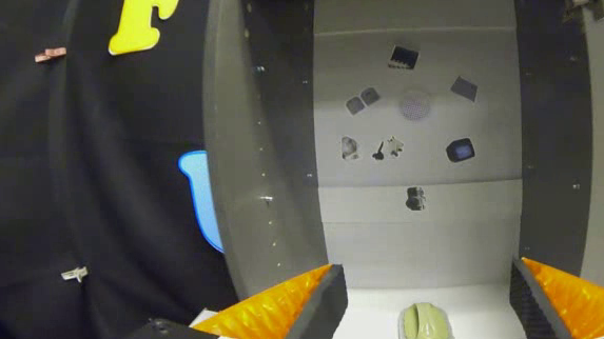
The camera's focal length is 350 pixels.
The spot at pixel (408, 27) has a depth from the camera of fifty-three centimetres.
The picture puts the cabinet @ (273, 78) at a depth of forty-three centimetres.
Relative to the camera, the spot at pixel (290, 257) sits at a depth of forty-seven centimetres.
The spot at pixel (277, 81) lies at roughly forty-five centimetres from the camera.
In camera coordinates, the spot at pixel (462, 177) has a depth of fifty-five centimetres.
